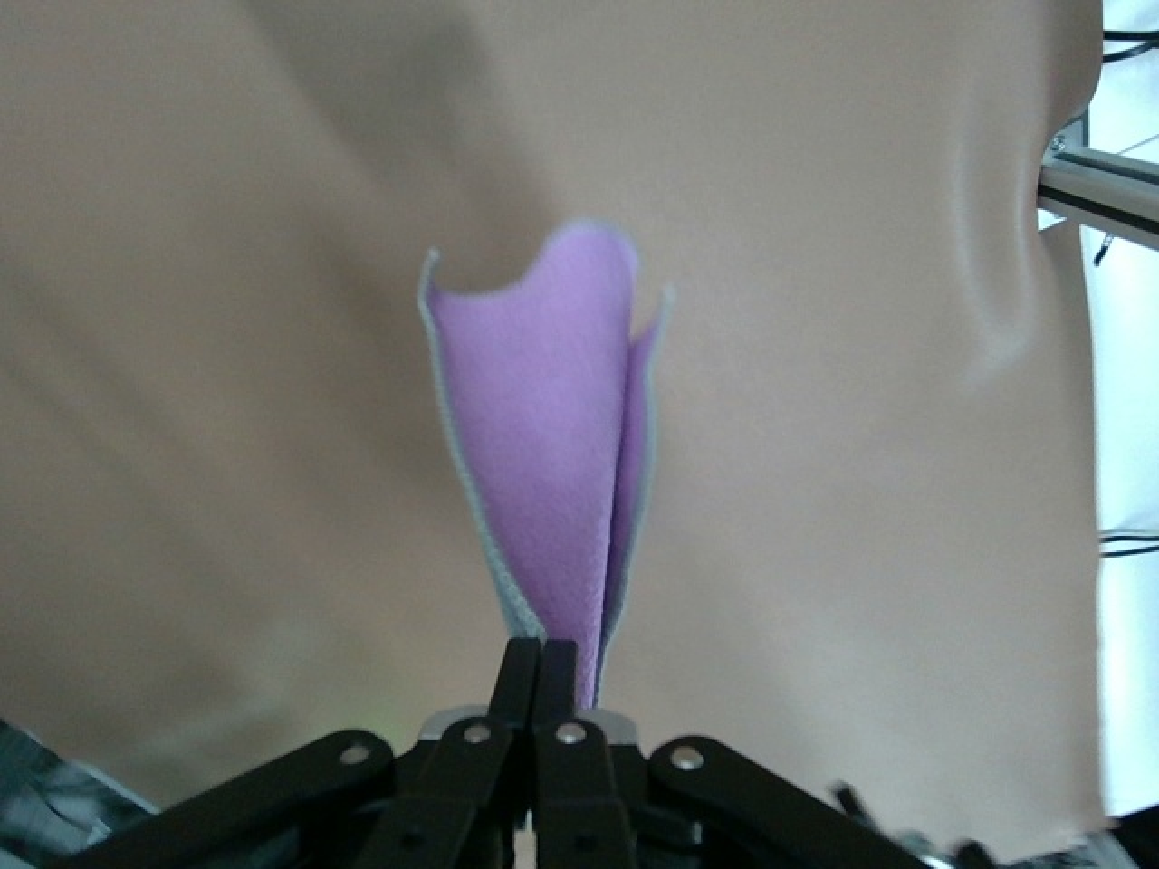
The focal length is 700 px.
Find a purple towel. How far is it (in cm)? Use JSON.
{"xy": [540, 370], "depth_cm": 21.2}
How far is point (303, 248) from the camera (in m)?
0.537
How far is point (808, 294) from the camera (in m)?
0.610
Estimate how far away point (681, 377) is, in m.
0.636
